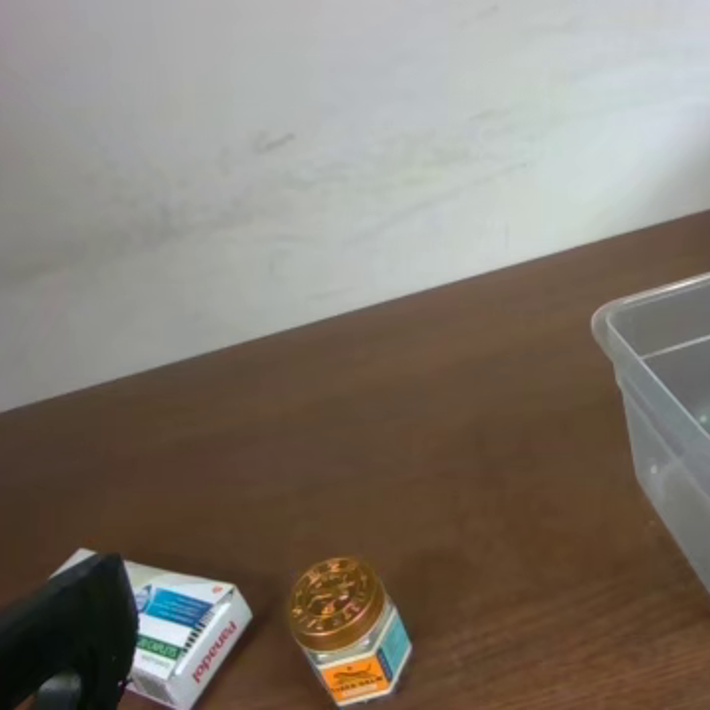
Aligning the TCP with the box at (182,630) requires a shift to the left.
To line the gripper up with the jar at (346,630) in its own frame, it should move 4.0 cm left and 13.4 cm down.
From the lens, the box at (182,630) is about 29.3 cm away.
